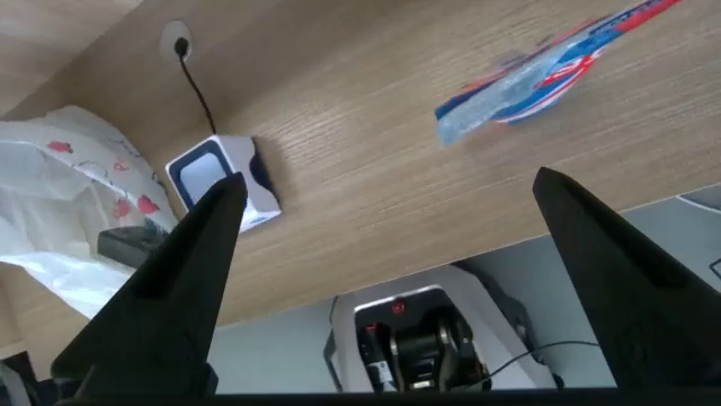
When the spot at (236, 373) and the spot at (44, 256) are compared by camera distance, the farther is the spot at (236, 373).
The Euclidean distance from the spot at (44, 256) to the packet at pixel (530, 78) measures 594 millimetres.
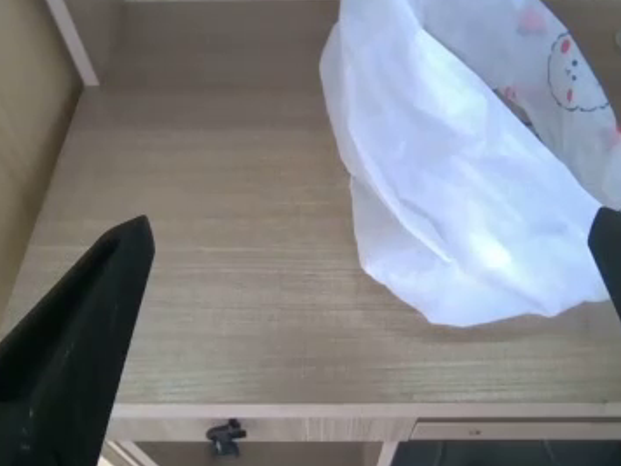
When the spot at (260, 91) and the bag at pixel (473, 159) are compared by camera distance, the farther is the spot at (260, 91).
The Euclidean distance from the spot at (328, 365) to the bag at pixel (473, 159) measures 171 millimetres.
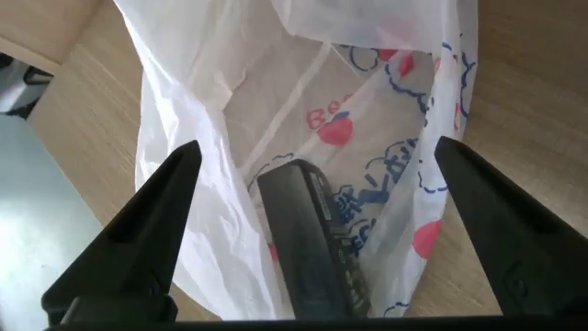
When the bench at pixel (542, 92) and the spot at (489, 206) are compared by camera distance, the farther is the bench at pixel (542, 92).
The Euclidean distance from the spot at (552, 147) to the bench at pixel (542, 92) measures 37 millimetres.
